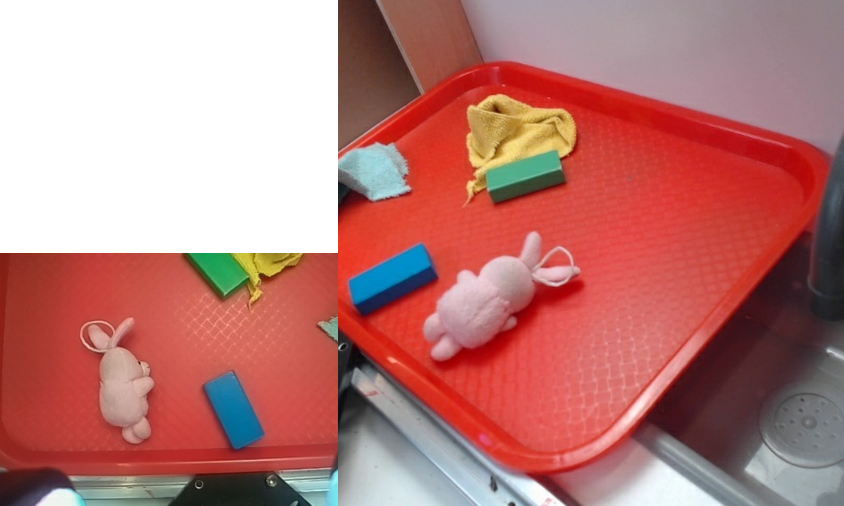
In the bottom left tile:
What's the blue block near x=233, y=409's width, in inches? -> Around 1.2 inches, I'd say.
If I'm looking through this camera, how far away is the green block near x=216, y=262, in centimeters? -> Approximately 28.9 centimeters.
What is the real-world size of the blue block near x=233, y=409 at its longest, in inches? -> About 2.4 inches, I think.
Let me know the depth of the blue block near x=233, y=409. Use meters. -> 0.277 meters, roughly.
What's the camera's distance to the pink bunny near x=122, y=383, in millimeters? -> Around 258 millimeters.
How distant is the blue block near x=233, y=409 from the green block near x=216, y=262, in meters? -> About 0.128 meters.
